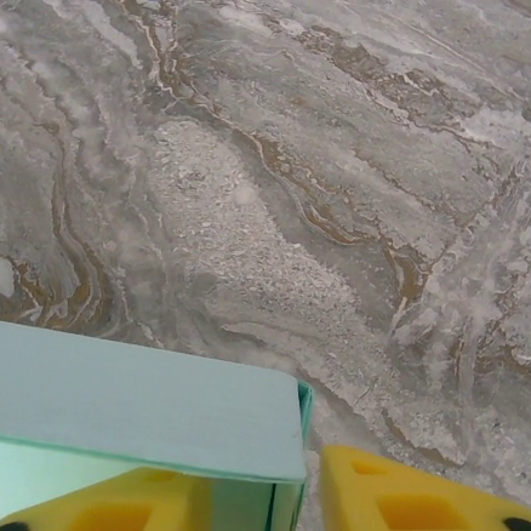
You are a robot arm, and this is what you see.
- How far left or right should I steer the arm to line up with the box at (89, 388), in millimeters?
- From here, 34 millimeters to the left.
